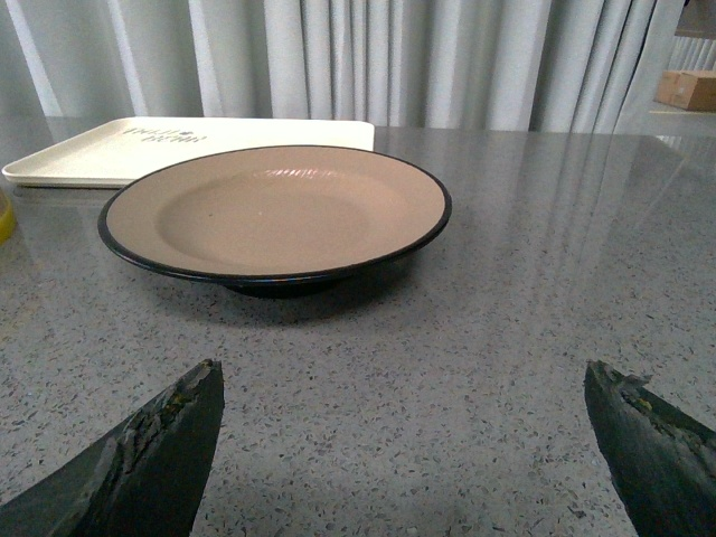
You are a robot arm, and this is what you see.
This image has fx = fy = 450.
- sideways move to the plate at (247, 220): left by 4 inches
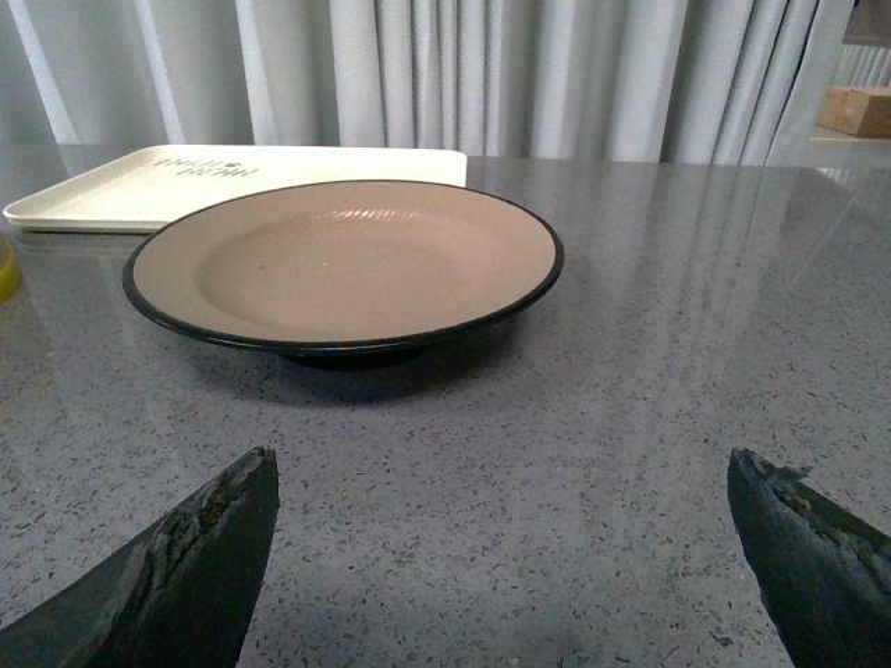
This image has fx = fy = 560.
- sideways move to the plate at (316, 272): left by 3 inches
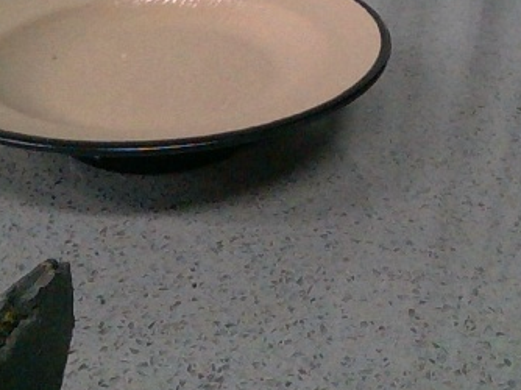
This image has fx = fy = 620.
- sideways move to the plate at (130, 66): left by 3 inches
